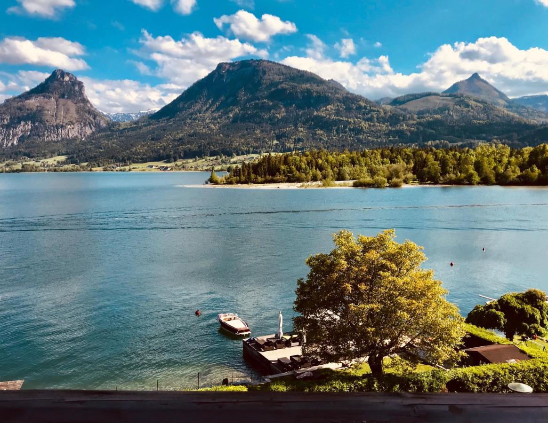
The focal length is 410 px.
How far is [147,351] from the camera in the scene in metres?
37.5

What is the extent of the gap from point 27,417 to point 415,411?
105 inches

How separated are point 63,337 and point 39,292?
55.8 feet

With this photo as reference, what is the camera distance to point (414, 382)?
22.9 metres

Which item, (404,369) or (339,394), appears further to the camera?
(404,369)

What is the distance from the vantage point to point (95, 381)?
108ft

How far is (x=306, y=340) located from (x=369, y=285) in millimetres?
5571

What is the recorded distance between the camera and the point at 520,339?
121 feet

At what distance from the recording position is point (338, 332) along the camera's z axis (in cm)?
2627

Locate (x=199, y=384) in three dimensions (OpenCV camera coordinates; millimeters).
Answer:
(-5746, 13443, 32000)

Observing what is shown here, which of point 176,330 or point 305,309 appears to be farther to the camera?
point 176,330

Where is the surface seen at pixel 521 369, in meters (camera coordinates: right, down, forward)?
(14.47, 9.25, 24.11)

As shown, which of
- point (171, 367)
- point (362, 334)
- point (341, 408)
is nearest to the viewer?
point (341, 408)

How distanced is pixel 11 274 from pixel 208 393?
71.3 meters

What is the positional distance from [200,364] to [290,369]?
28.1ft

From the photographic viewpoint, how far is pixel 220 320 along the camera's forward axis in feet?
139

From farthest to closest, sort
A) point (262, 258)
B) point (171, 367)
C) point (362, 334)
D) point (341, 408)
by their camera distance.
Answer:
1. point (262, 258)
2. point (171, 367)
3. point (362, 334)
4. point (341, 408)

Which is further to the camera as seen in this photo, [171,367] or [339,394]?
[171,367]

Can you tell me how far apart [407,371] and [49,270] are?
5864 cm

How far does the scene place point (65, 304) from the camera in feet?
161

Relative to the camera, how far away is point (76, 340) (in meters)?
39.7

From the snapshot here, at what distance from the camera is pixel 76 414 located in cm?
280

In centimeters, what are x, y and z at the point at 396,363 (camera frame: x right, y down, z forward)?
(796, 989, 2689)
